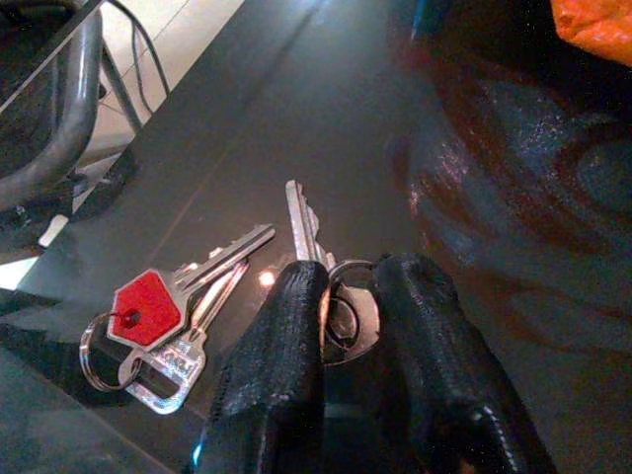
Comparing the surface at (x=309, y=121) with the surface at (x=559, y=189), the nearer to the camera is the surface at (x=559, y=189).
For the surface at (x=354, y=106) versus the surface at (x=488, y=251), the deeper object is the surface at (x=354, y=106).
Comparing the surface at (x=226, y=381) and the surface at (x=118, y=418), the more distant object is the surface at (x=118, y=418).
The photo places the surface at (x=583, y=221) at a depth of 0.133 m.
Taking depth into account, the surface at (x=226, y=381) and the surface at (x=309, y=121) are 0.134 m apart.
